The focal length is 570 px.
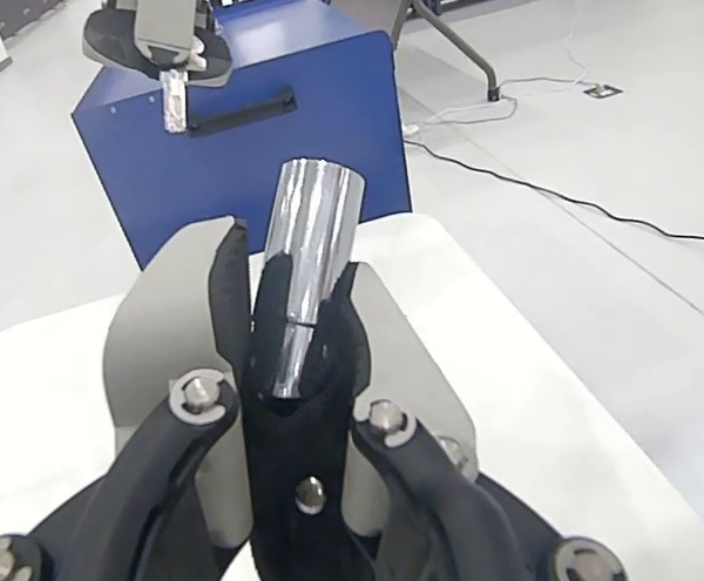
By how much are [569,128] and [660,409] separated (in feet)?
4.715

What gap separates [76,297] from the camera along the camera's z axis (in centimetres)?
186.1

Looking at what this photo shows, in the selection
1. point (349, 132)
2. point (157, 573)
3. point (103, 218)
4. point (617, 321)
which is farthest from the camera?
point (103, 218)

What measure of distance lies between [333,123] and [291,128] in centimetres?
5.5

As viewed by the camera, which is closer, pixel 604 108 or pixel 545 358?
pixel 545 358

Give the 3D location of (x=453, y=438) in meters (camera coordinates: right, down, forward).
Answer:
(0.016, 0.024, 0.092)

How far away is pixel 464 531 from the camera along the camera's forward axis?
75mm

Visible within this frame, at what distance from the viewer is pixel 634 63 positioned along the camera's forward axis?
270.1 centimetres

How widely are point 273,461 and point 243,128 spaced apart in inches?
25.62

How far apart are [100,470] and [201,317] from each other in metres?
0.395

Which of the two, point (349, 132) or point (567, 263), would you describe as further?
point (567, 263)

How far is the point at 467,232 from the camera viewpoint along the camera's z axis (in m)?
1.839

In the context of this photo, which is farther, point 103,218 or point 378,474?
point 103,218

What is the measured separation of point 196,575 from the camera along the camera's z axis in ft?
0.273

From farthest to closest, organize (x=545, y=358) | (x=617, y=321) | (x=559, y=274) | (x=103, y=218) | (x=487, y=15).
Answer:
(x=487, y=15)
(x=103, y=218)
(x=559, y=274)
(x=617, y=321)
(x=545, y=358)

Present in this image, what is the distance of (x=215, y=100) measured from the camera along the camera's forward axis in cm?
68.0

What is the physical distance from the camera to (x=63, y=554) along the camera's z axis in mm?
67

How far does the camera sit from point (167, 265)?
10.4 centimetres

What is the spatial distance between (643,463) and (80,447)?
1.516 feet

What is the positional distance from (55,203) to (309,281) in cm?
283.3

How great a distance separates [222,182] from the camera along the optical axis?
72.9 centimetres

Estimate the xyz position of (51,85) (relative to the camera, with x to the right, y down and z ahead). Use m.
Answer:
(-2.668, -1.828, 4.694)

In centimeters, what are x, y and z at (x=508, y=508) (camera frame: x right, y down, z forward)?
(2.4, 3.3, 8.7)
